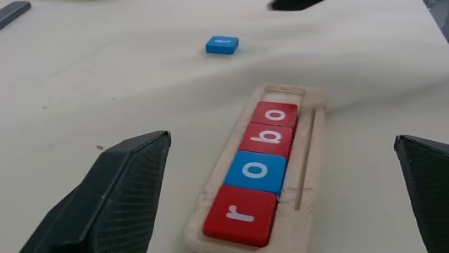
Q: Checking: how far is the blue block at pixel 255,171 from the red block at pixel 241,213 (centimetres)? Just the number.
A: 3.3
Q: How wide is the red block at pixel 241,213 from the gripper's point of view (centimetres)? Just the number.
A: 3.2
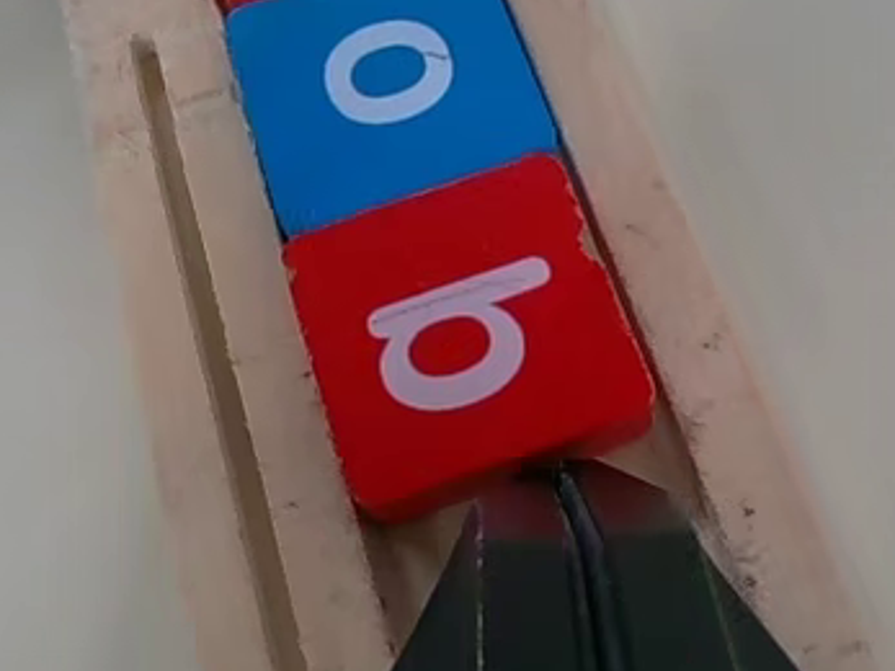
Q: Checking: how far is the red block at pixel 465,331 from the wooden tray at pixel 305,594 (centimetres)? Just the number.
A: 3.1
